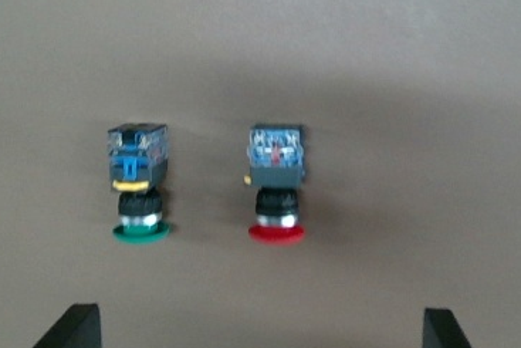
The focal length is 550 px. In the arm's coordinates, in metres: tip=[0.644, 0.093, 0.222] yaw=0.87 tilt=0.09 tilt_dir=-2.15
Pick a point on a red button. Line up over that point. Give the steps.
Red button: pixel (276, 182)
Spot straight below the gripper: (313, 165)
Error right in the picture ≈ -0.022 m
Error up in the picture ≈ -0.004 m
Picture right, in the arm's axes = (cos(yaw), sin(yaw)) = (cos(0.87), sin(0.87)) = (0.645, 0.764)
Picture up, in the arm's axes = (-sin(yaw), cos(yaw)) = (-0.764, 0.645)
Move = error right × picture right + error up × picture up = -0.022 × (0.645, 0.764) + (-0.004) × (-0.764, 0.645) = (-0.011, -0.019) m
Target = tip + move = (0.644, 0.093) + (-0.011, -0.019) = (0.633, 0.074) m
Length of the move = √((-0.011)² + (-0.019)²) = 0.022 m
Lined up before moving (within 0.02 m)? 0.022 ≥ 0.02, so no
